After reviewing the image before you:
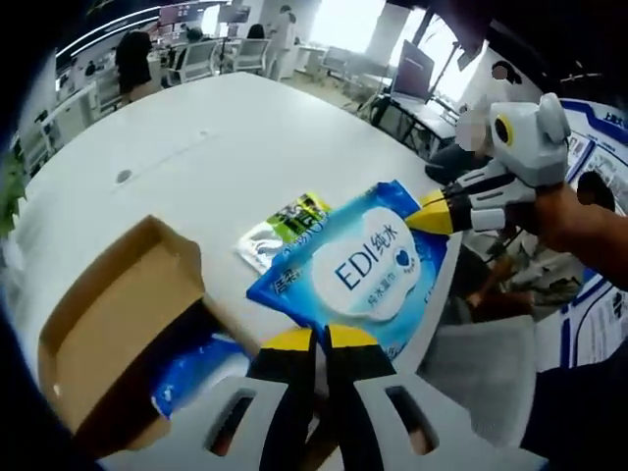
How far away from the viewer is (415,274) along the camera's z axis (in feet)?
0.531

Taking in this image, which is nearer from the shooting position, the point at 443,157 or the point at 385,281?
the point at 385,281

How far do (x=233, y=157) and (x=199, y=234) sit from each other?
0.603ft

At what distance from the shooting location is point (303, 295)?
0.120 m

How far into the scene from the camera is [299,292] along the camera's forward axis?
0.121 m

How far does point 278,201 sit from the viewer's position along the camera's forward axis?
1.065 ft

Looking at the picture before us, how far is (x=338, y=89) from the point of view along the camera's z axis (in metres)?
3.435

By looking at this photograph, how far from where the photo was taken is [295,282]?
0.406 ft

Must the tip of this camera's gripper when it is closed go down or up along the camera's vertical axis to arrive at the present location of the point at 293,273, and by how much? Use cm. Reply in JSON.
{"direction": "up", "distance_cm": 2.6}

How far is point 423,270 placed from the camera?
0.167m

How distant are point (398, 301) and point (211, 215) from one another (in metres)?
0.271

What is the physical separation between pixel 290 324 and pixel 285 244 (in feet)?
0.352

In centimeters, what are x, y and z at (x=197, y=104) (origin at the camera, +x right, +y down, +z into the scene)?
(-39.6, -41.3, 47.8)

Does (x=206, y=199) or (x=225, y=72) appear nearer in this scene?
(x=206, y=199)

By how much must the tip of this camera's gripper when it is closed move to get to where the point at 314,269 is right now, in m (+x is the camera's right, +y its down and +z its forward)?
(-0.002, -0.028, 0.008)

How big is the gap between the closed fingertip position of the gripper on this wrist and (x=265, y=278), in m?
0.040

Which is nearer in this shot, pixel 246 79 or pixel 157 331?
pixel 157 331

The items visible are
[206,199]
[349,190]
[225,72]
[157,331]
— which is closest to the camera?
[157,331]

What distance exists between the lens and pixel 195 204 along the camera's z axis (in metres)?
0.279

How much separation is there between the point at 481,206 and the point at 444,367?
0.220m

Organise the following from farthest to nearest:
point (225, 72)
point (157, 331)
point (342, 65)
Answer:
point (342, 65) → point (225, 72) → point (157, 331)

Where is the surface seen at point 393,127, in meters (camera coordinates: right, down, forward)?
(0.697, -1.030, 1.725)

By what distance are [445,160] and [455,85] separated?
400.0 centimetres

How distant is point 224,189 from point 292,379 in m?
0.316

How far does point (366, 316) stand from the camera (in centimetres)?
12.7

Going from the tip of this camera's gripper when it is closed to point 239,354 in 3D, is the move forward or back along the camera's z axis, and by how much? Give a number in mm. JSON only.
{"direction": "forward", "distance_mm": 26}

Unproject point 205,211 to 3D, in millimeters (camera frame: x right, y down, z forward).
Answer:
(-175, -34, 278)
